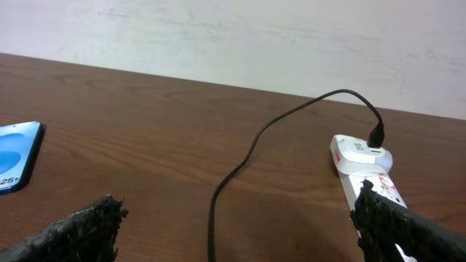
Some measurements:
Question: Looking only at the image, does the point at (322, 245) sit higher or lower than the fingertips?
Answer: lower

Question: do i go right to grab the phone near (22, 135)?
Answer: no

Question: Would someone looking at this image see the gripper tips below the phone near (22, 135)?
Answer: yes

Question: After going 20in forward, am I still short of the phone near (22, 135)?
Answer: no

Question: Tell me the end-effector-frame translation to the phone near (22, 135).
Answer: left: 12.7in, then down: 3.4in, then forward: 9.9in

